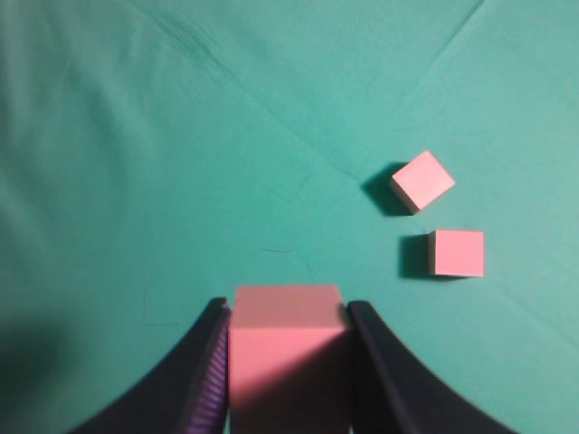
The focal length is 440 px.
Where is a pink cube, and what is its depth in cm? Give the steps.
Pixel: (422, 180)
Edges: (400, 198), (441, 166)
Span in pixels = sqrt((441 - 400)^2 + (198 - 166)^2) = 52 px
True span ≈ 3.6 cm
Distance = focal length * true span / span in pixels = 440 * 3.6 / 52 = 30.5 cm
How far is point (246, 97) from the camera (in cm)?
36.6
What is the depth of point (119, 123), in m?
0.38
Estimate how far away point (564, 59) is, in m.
0.34
